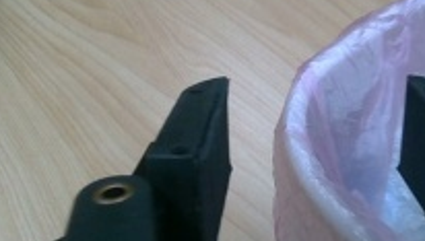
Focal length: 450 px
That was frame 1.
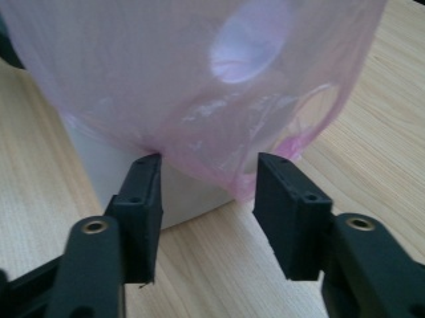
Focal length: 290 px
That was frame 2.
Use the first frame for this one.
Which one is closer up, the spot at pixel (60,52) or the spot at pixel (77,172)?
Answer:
spot at pixel (77,172)
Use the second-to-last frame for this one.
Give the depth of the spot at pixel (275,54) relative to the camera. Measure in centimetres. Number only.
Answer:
33.3
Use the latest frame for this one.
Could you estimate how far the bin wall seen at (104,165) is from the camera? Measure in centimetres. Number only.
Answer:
11.1
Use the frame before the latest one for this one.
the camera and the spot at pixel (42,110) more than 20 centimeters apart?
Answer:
yes
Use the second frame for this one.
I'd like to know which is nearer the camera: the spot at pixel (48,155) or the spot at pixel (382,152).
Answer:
spot at pixel (48,155)
